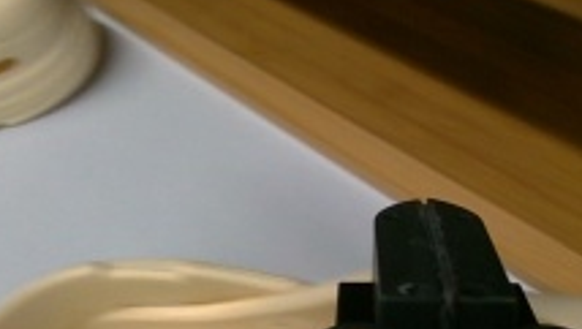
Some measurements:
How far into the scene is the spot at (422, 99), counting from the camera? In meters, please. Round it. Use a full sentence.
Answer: Relative to the camera, the spot at (422, 99) sits at a depth of 0.30m.
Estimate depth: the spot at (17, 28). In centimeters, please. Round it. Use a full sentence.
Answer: The camera sees the spot at (17, 28) at a depth of 31cm.
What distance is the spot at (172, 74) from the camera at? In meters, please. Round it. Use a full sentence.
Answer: The spot at (172, 74) is at a depth of 0.35m.
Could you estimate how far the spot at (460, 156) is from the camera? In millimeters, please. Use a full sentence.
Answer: Seen from the camera, the spot at (460, 156) lies at a depth of 270mm.
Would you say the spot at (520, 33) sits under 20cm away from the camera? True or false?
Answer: false
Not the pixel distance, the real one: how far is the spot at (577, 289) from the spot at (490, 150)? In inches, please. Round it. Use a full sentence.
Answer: Taking depth into account, the spot at (577, 289) and the spot at (490, 150) are 3in apart.
